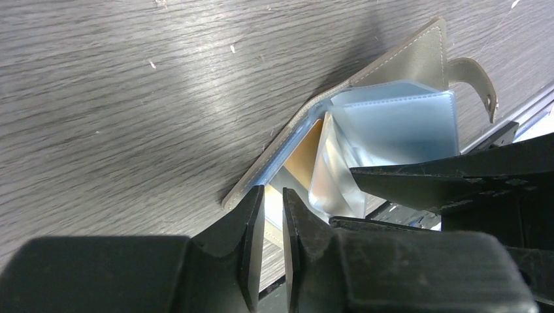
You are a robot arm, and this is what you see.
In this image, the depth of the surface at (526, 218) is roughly 14 centimetres.
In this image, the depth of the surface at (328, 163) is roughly 16 centimetres.
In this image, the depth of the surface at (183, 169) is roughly 13 centimetres.
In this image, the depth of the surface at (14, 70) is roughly 9 centimetres.
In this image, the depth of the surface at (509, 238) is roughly 14 centimetres.
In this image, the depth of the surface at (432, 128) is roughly 15 centimetres.
